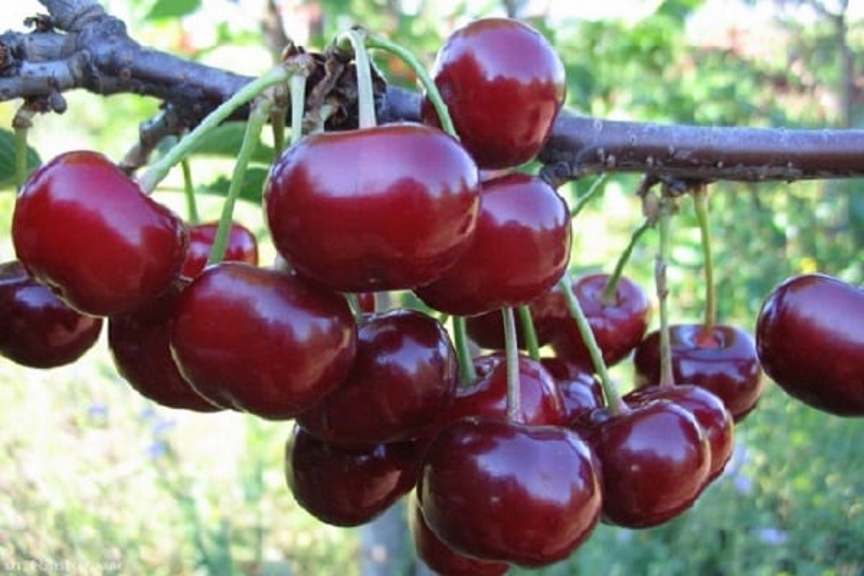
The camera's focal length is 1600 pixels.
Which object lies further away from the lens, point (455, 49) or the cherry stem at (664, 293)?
cherry stem at (664, 293)
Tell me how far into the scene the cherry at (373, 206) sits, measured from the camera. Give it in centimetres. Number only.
18.1
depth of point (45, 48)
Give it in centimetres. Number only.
21.8
